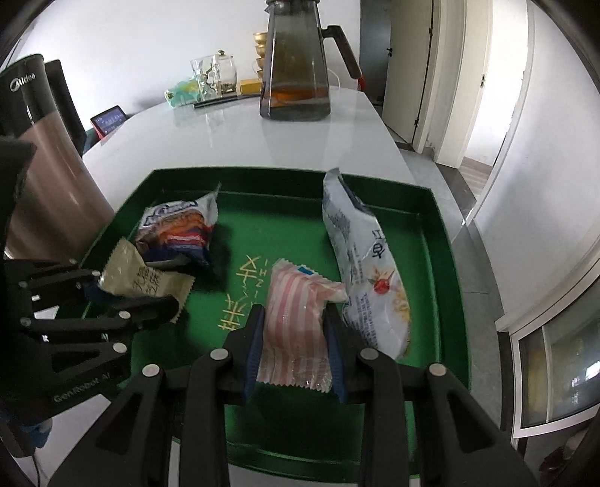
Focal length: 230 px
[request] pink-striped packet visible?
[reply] Yes.
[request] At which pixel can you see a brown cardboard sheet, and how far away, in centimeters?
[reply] This photo doesn't show any brown cardboard sheet.
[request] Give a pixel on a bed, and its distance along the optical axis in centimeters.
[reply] I can't answer that: there isn't a bed in the photo.
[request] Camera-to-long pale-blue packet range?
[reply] 13.3 centimetres.
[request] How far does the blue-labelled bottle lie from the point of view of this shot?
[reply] I don't see a blue-labelled bottle.
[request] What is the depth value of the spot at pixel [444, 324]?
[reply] 12.9 centimetres.
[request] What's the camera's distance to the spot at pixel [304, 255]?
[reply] 17.8 centimetres.
